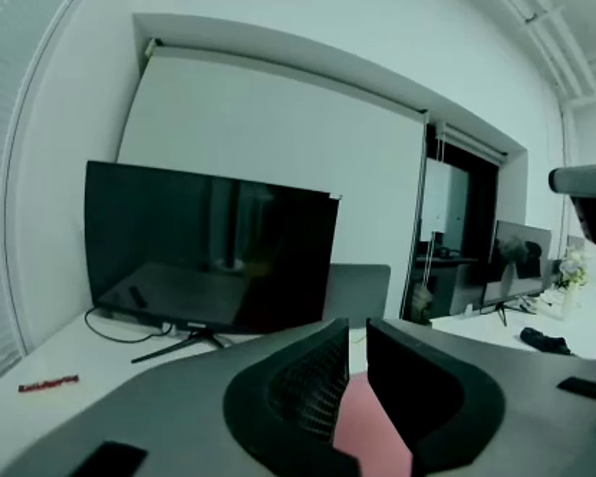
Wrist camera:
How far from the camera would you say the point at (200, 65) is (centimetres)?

71.7 centimetres, roughly.

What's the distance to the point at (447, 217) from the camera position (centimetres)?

Its depth is about 117.0 centimetres.

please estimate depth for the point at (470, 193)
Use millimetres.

Estimated at 1186 millimetres.

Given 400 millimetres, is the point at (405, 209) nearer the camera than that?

no

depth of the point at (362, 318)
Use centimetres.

The point at (362, 318) sits about 73.3 centimetres away.

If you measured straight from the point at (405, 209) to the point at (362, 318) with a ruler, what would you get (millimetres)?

Just about 555 millimetres.

